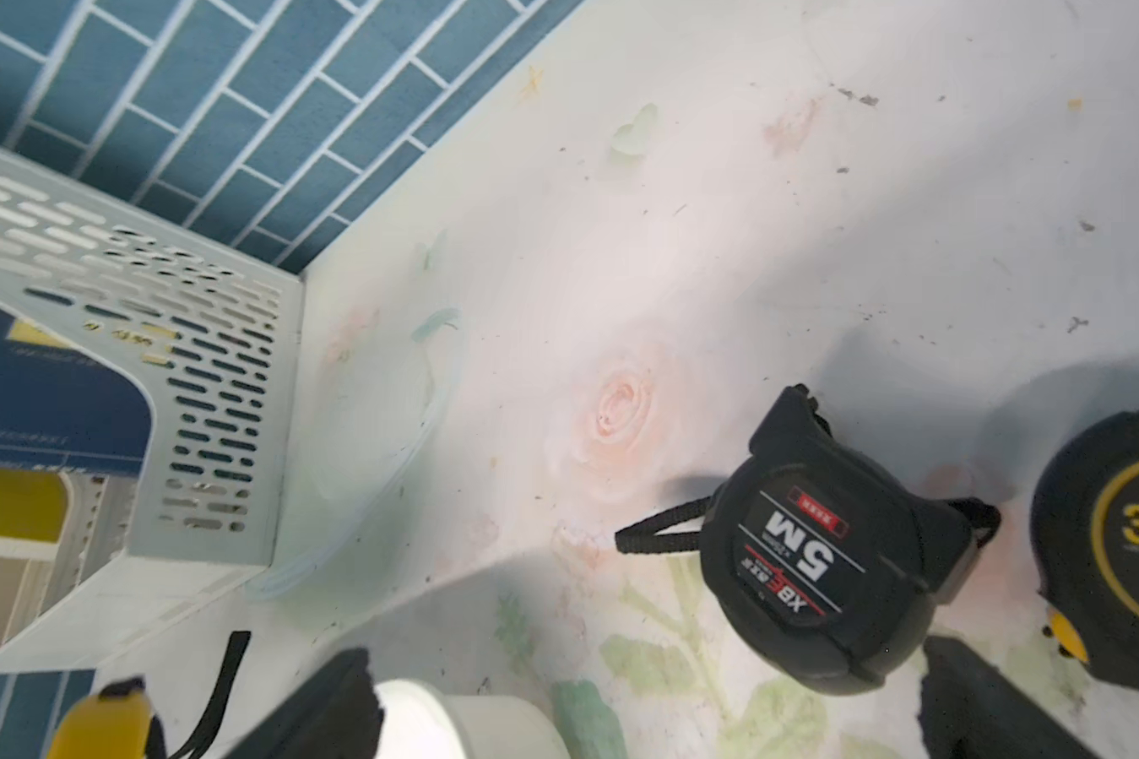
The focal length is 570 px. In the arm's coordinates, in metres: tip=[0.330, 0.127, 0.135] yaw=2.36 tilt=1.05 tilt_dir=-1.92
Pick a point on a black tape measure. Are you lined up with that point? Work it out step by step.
Black tape measure: at (830, 557)
Where the gripper would land, going straight down: (815, 657)
Offset right in the picture: about 0.006 m
Offset up in the picture: about 0.023 m
Picture right, in the arm's axes = (cos(yaw), sin(yaw)) = (cos(2.36), sin(2.36)) = (-0.710, 0.704)
Picture up, in the arm's axes = (-sin(yaw), cos(yaw)) = (-0.704, -0.710)
Move = offset right * picture right + offset up * picture up = 0.006 * (-0.710, 0.704) + 0.023 * (-0.704, -0.710) = (-0.020, -0.012) m
Target = tip + move = (0.330, 0.127) + (-0.020, -0.012) = (0.310, 0.115) m
Distance to move = sqrt((-0.020)^2 + (-0.012)^2) = 0.023 m
Lined up (within 0.02 m)? 0.023 >= 0.02, so no
